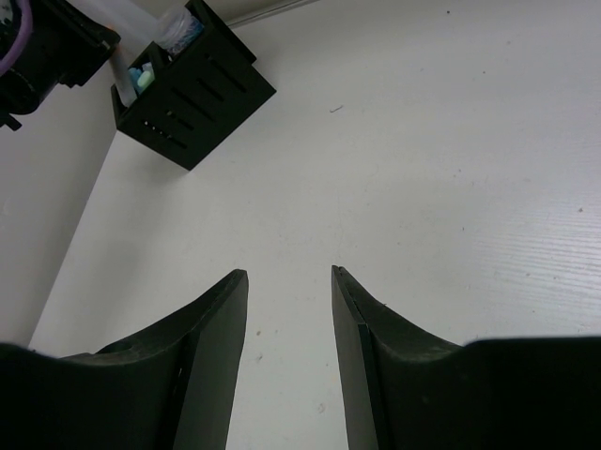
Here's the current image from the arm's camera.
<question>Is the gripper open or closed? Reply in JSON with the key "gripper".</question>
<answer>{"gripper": "open"}</answer>
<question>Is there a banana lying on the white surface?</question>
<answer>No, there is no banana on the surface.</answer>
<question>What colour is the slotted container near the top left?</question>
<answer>Black</answer>
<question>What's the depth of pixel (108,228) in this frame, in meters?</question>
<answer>about 0.674 meters</answer>
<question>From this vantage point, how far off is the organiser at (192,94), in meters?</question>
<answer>about 0.493 meters</answer>
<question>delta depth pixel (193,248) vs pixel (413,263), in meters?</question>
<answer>about 0.178 meters</answer>
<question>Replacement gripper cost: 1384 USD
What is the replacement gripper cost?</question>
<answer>1384 USD</answer>
